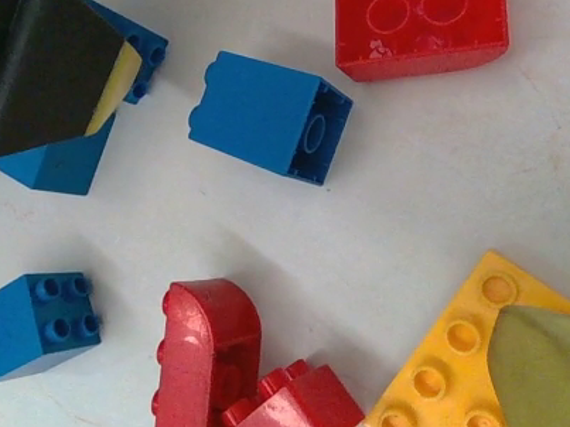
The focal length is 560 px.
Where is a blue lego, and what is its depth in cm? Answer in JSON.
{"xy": [275, 118], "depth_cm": 17.0}
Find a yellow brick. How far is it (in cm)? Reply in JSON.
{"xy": [439, 416], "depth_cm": 15.0}
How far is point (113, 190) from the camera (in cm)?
24.0
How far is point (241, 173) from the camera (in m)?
0.21
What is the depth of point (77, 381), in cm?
23.2
